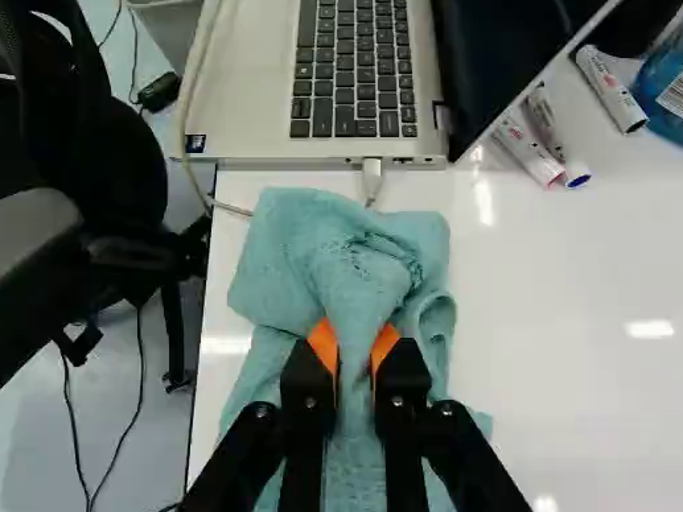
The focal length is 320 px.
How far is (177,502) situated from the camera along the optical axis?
81.5 cm

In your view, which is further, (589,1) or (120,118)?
(120,118)

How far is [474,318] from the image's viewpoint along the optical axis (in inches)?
8.15

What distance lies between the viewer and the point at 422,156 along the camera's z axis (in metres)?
0.247

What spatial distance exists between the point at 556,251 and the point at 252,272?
213 millimetres

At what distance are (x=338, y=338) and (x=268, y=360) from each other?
57 millimetres

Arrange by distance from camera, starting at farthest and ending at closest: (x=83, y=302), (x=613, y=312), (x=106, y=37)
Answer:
(x=106, y=37)
(x=83, y=302)
(x=613, y=312)

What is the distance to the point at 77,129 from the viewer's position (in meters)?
0.371

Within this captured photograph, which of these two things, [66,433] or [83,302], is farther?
[66,433]

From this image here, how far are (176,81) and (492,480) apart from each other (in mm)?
1619

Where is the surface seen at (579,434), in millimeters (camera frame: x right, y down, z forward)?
(145, 109, 177)

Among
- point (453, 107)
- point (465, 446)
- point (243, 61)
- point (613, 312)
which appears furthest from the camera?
point (243, 61)

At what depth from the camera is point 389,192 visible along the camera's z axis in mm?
249

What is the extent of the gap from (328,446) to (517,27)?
0.259 m

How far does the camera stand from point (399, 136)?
10.02 inches

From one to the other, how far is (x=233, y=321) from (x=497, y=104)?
0.226 m

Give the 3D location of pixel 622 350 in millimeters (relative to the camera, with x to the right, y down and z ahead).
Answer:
(187, 63, 195)

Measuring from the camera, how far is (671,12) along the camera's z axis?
0.253m

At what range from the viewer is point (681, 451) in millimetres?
170

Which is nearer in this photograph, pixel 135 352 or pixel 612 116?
pixel 612 116

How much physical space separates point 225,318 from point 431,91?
0.798 feet

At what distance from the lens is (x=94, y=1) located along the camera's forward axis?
168.9 centimetres

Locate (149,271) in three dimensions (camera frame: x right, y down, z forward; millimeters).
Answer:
(-300, 25, 508)
